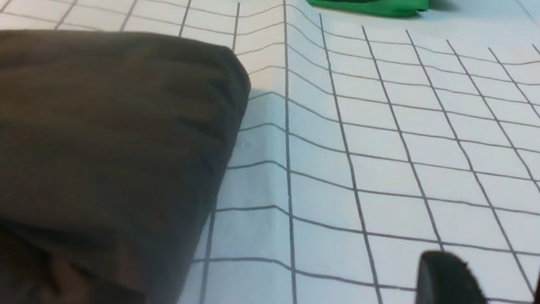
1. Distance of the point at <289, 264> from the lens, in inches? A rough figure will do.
Roughly 12 in.
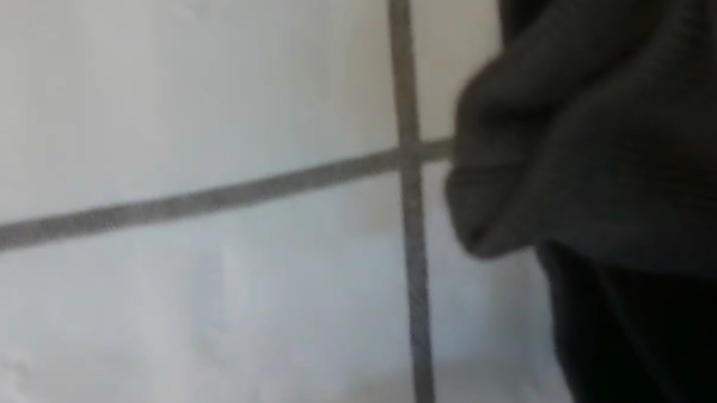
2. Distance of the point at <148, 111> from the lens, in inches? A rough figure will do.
Roughly 4 in.
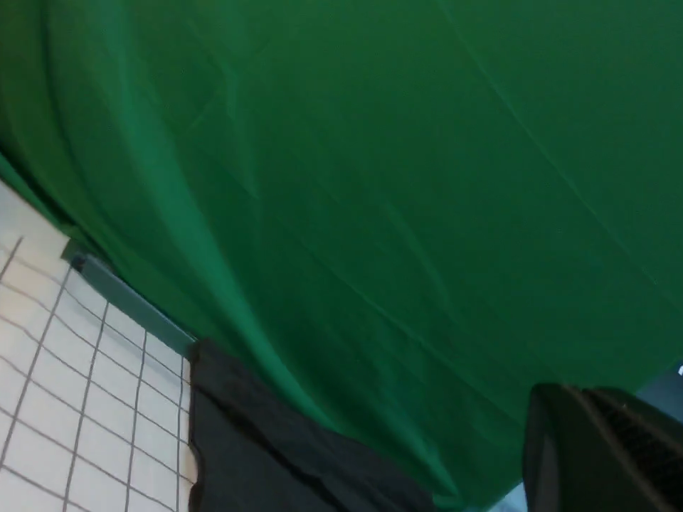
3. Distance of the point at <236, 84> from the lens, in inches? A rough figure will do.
Roughly 24 in.
